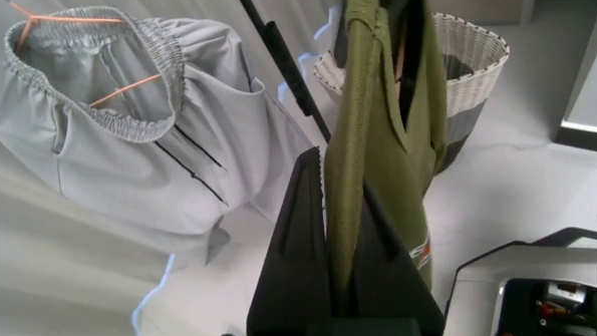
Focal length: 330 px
Which is closer: the surface at (530, 123), the surface at (453, 120)? -> The surface at (453, 120)
Estimate the depth separation of the surface at (229, 302) relative to the surface at (6, 309). A rough figure will do. Don't use digits. -> Twenty-nine centimetres
Check which of the surface at (587, 12) and the surface at (562, 331) is farther from the camera. -> The surface at (587, 12)
Tell me how far into the scene the surface at (154, 261) sits, measured from the camera. A rough figure will do. Don't use digits. -> One hundred forty centimetres
